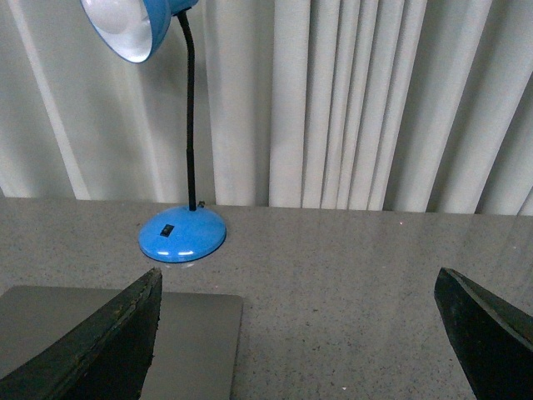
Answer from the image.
the laptop at (196, 337) side relative to gripper (left/right): Left
the laptop at (196, 337) axial distance ahead of gripper: 6.6 in
required vertical gripper shift to the laptop at (196, 337), wrist frame: Down by 9.6 in
